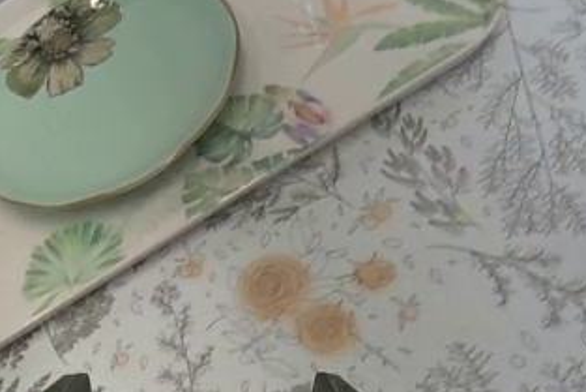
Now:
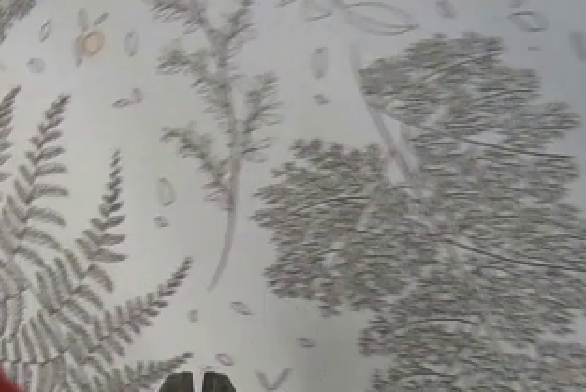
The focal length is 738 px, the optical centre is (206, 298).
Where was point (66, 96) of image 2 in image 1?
[102, 388]
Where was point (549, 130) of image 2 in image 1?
out of view
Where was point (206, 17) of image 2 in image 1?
[187, 354]
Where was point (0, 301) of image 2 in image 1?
out of view
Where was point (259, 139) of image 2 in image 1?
out of view
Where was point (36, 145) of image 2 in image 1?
out of view
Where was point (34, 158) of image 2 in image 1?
out of view
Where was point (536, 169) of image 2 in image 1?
out of view
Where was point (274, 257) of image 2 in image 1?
out of view
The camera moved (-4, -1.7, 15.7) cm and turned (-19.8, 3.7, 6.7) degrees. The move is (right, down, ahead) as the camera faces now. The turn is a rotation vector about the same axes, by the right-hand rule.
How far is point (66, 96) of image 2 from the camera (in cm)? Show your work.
Match in image 1: (102, 388)
Lens distortion: small
Without the rotation = (102, 388) rotated by (19.8, -3.7, -6.7) degrees = (47, 145)
Shift in y = 145 - 96 = 49 px
Pixels from centre = 145 - 298 = -153 px
Depth = (focal length × move down - pixels from centre × move ahead) / shift = (738 × (-1.7) - (-153) × 15.7) / 49 = (-1254.6 - (-2402.1)) / 49 = 1147.5 / 49 = 23.4 cm
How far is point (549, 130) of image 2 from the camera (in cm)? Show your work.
Match in image 1: out of view, so can't triangulate
Depth ≈ 19.2 cm
